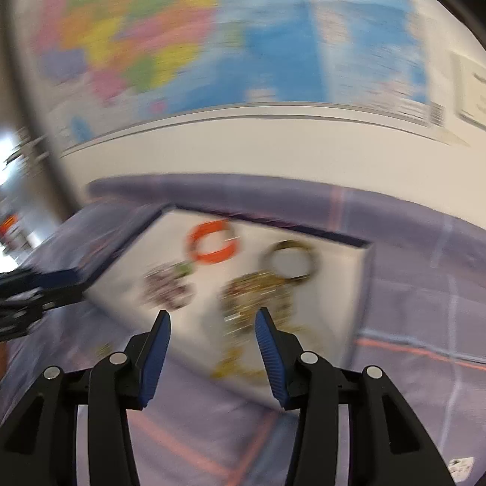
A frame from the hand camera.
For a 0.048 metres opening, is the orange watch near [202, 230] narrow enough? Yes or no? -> no
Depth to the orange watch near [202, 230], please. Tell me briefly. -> From the viewpoint of this photo, the orange watch near [202, 230] is 30.6 centimetres away.
